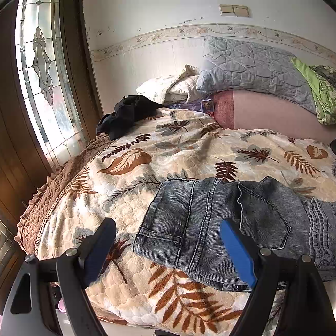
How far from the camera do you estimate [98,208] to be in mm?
319

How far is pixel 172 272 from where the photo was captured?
198 mm

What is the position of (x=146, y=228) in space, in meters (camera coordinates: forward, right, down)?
(0.223, -0.032, 0.089)

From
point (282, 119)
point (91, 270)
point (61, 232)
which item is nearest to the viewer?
point (91, 270)

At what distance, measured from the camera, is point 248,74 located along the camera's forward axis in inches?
21.53

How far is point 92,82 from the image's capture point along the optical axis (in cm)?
98.6

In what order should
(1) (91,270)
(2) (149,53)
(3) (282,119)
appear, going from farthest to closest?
1. (2) (149,53)
2. (3) (282,119)
3. (1) (91,270)

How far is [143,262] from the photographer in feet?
0.707

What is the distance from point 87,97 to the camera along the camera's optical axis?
991 millimetres

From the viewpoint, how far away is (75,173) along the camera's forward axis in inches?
17.44

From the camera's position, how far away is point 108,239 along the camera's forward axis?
94 millimetres

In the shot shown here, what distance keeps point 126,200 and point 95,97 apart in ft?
3.480

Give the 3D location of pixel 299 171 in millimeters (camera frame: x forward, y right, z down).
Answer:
(354, 396, 4)

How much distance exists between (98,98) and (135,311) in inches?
50.83

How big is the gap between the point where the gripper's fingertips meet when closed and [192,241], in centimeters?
11.3

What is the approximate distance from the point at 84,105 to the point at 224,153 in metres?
1.025

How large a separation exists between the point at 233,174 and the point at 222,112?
42.2cm

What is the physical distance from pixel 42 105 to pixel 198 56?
3.221 feet

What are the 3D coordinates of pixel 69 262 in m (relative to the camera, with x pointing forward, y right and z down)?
(0.058, -0.050, 0.047)

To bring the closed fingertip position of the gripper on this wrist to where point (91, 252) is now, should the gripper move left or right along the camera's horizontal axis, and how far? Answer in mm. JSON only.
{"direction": "left", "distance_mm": 41}

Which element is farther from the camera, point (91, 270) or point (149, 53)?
point (149, 53)

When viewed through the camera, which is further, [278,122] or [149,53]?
[149,53]

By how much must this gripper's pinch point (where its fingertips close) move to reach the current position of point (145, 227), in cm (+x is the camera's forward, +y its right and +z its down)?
(9.4, -3.2, 4.6)

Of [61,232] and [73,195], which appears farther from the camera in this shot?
[73,195]

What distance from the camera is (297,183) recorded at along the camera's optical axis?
1.053 feet

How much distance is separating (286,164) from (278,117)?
319 millimetres

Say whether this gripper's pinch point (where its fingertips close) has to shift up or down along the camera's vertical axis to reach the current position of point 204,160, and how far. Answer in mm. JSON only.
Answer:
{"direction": "up", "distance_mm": 65}
